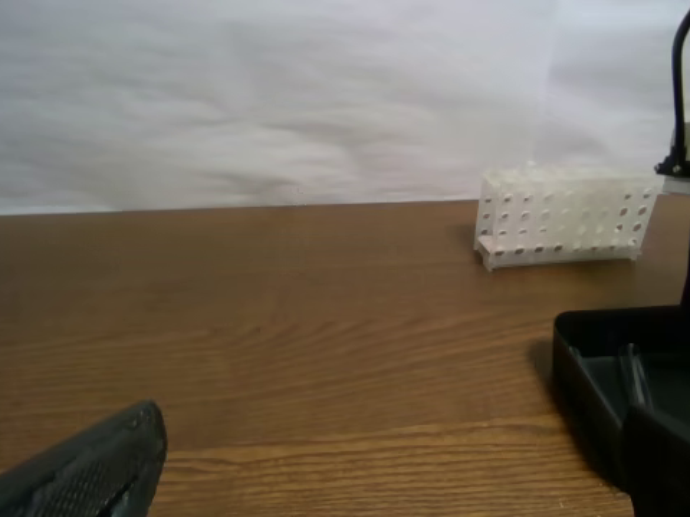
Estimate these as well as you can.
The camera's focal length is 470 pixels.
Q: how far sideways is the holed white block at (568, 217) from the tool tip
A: Maybe 17.3 centimetres to the right.
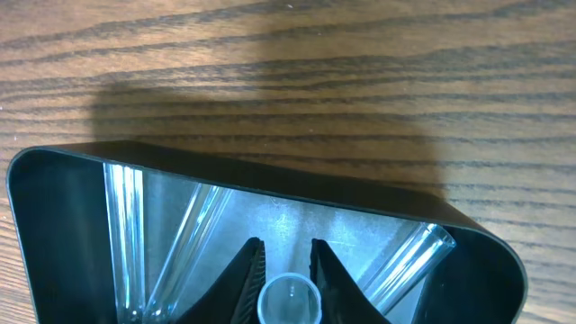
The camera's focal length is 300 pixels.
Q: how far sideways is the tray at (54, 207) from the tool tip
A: Maybe 10.6 centimetres to the left.
